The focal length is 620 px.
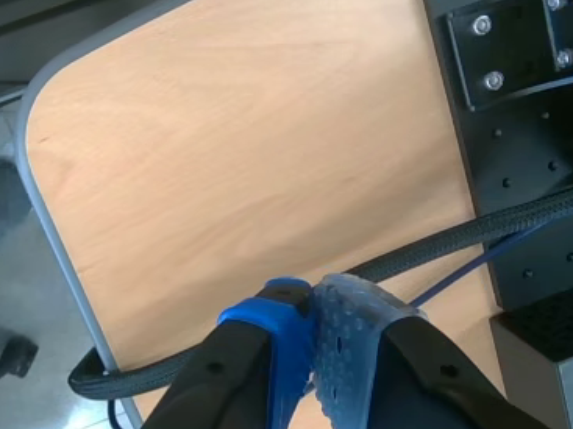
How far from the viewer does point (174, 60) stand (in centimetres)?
33.5

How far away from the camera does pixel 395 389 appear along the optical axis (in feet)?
0.320

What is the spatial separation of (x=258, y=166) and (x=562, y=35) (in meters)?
0.173

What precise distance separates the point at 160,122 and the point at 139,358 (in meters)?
0.138

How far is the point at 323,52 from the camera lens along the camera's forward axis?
0.347 meters

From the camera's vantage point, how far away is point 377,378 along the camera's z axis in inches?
4.13

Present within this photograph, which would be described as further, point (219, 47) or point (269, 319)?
point (219, 47)

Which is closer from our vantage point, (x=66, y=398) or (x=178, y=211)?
(x=178, y=211)

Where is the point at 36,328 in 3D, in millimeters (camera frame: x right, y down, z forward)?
(-457, 208, 1087)

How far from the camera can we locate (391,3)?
349 mm

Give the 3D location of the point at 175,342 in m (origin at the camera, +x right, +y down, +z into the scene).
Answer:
(-0.066, 0.077, 0.359)

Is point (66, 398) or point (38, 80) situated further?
point (66, 398)

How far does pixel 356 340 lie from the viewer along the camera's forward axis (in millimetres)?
111

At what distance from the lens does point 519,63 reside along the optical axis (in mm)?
346

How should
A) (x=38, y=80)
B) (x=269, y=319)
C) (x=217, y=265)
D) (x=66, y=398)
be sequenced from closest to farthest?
(x=269, y=319)
(x=38, y=80)
(x=217, y=265)
(x=66, y=398)

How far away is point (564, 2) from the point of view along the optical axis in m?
0.326

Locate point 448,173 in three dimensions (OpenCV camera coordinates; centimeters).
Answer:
(9.5, -2.3, 37.0)

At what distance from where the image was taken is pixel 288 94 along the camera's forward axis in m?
0.348

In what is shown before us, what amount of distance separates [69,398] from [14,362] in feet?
0.452

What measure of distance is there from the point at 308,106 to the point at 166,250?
4.48 inches

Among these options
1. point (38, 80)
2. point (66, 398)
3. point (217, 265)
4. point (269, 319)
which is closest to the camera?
point (269, 319)

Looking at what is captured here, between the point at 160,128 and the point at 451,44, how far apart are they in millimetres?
164

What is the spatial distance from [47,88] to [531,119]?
10.58 inches
